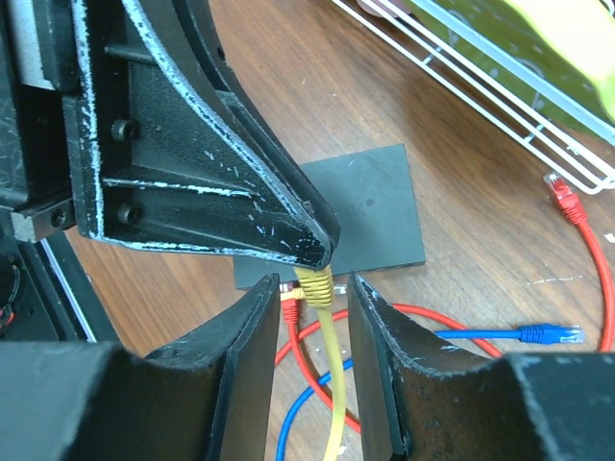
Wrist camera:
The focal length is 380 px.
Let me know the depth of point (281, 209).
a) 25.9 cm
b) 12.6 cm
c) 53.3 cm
b
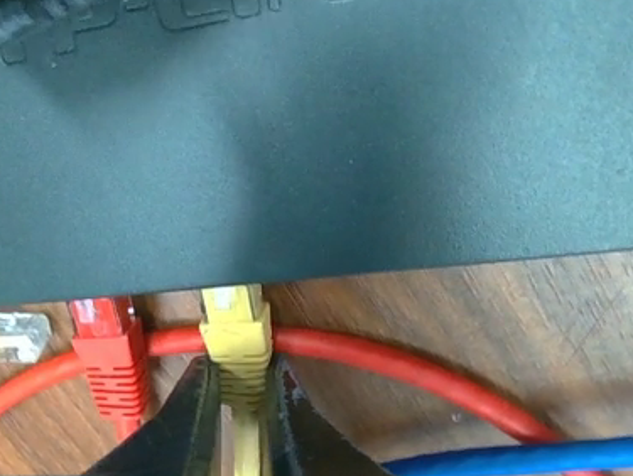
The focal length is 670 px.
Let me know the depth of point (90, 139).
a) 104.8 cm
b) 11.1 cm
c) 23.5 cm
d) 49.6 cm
b
